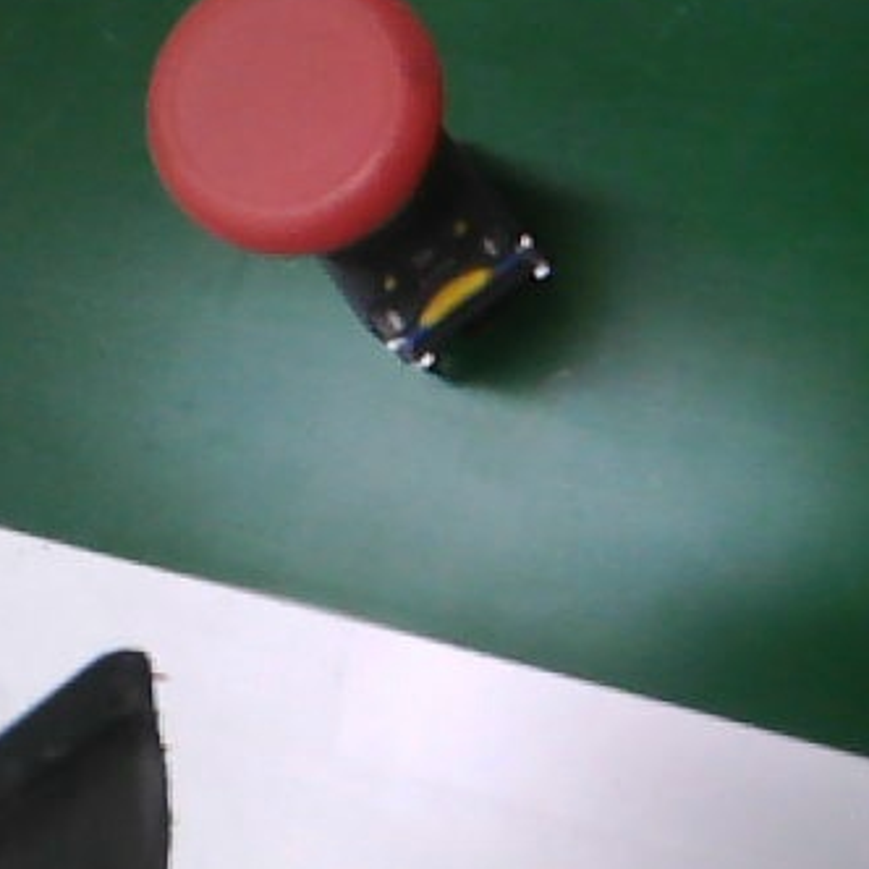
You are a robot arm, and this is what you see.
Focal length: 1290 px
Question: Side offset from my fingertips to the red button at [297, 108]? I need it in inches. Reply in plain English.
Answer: With respect to the gripper tips, the lateral displacement of the red button at [297, 108] is 1.5 in left.

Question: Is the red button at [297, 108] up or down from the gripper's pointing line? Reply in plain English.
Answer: In gripper coordinates, pointing straight at the red button at [297, 108] requires the gripper to move up.

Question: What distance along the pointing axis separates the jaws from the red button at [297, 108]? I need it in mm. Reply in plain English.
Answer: In the pointing direction, the distance still to close between the jaws and the red button at [297, 108] is 63 mm.

